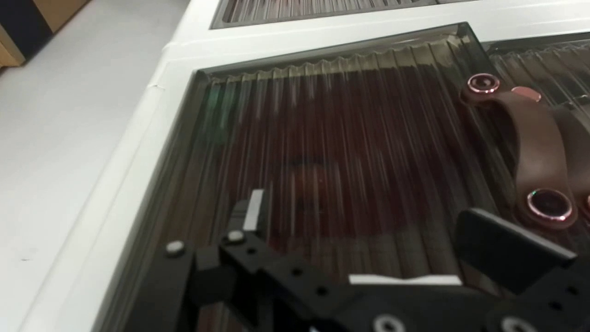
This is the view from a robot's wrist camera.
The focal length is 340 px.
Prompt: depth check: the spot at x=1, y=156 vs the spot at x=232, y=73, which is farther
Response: The spot at x=1, y=156.

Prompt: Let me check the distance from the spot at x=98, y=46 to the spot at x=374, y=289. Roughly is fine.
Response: Approx. 1175 millimetres.

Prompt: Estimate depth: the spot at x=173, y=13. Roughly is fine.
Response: Approx. 1128 millimetres.

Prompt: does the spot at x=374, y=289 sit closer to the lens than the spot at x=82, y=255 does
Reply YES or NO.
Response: YES.

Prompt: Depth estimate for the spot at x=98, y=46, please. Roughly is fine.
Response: Approx. 1015 millimetres.

